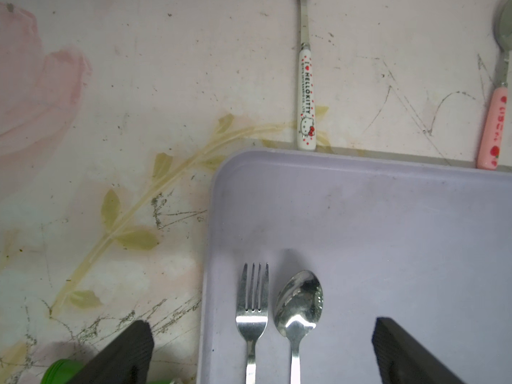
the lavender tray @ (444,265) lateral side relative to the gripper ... Right.
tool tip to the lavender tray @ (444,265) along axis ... 10 cm.
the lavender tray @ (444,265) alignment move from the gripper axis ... Right by 16 cm, down by 6 cm.
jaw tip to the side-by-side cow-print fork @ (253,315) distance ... 9 cm.
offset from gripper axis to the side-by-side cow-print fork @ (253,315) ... Left by 1 cm, down by 7 cm.
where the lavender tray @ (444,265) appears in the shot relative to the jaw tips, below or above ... Above.
